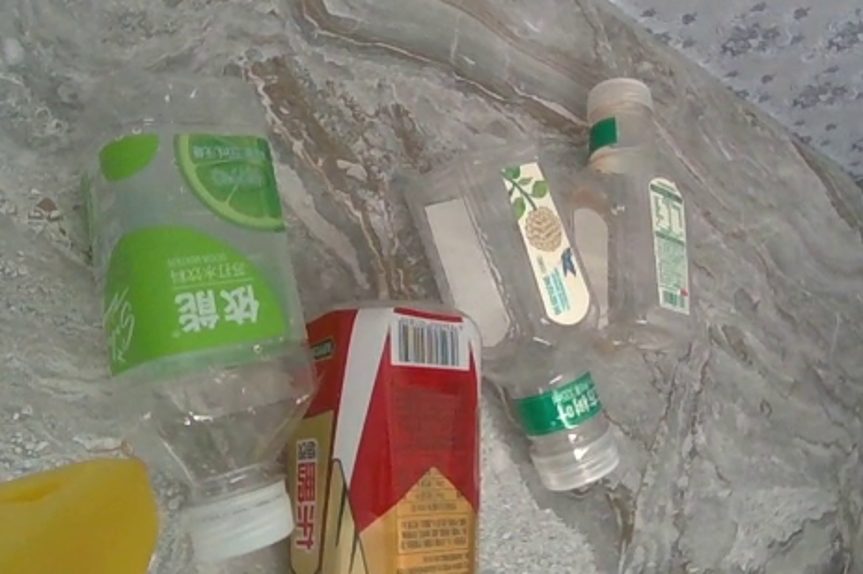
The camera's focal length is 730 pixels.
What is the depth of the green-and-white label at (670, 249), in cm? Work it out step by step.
True size ≈ 7.5 cm
Endpoints: (665, 180), (676, 310)
Size in pixels = √((676 − 665)² + (310 − 180)²) = 130 px
Distance from the camera = focal length × true size / size in pixels = 730 × 7.5 / 130 = 42.1 cm
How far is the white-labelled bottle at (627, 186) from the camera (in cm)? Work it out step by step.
True size ≈ 16.0 cm
Endpoints: (621, 78), (636, 344)
Size in pixels = √((636 − 621)² + (344 − 78)²) = 266 px
Distance from the camera = focal length × true size / size in pixels = 730 × 16.0 / 266 = 43.9 cm
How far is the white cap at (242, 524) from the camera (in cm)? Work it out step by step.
True size ≈ 1.8 cm
Endpoints: (234, 495), (250, 551)
Size in pixels = √((250 − 234)² + (551 − 495)²) = 58 px
Distance from the camera = focal length × true size / size in pixels = 730 × 1.8 / 58 = 22.7 cm
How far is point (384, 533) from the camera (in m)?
0.241
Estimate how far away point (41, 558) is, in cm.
7.3
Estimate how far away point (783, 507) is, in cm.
50.7
